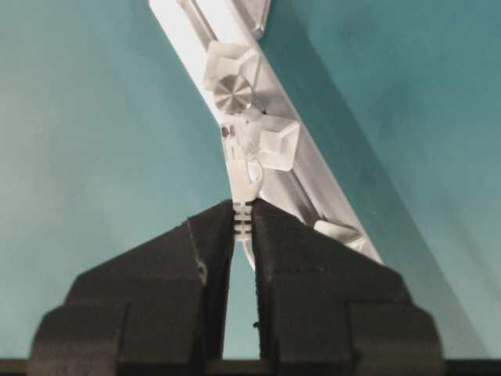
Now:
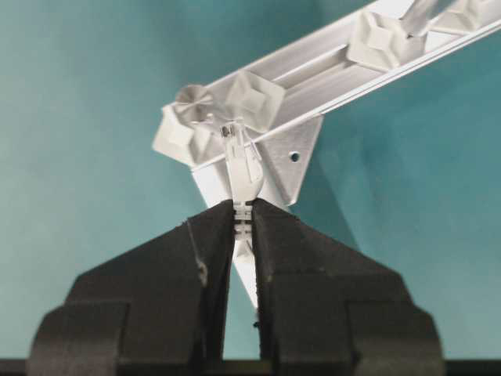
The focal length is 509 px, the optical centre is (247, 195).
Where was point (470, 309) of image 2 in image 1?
[443, 132]
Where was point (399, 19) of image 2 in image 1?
out of view
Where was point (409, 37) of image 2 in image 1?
out of view
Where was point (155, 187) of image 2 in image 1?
[113, 47]
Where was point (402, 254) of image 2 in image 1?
[370, 85]
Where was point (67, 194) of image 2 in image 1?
[25, 65]
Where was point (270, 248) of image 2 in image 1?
on the gripper
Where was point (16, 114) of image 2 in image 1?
out of view
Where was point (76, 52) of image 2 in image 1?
out of view
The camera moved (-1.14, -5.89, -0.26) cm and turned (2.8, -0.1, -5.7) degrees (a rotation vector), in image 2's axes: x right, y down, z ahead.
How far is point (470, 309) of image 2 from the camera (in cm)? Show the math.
In image 1: (443, 132)
Lens distortion: small
Without the rotation = (443, 132) rotated by (-2.8, 0.1, 5.7) degrees = (447, 177)
Shift in y = 177 − 309 = -132 px
Pixels from centre = 177 − 195 = -18 px
Depth = (focal length × move down − pixels from centre × move ahead) ÷ shift = (509 × (-5.89) − (-18) × (-0.26)) ÷ (-132) = (-2998.01 − 4.68) ÷ (-132) = -3002.69 ÷ (-132) = 22.7 cm
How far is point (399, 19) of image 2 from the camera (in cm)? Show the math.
In image 1: out of view, so can't triangulate
Depth by eye ≈ 19.5 cm
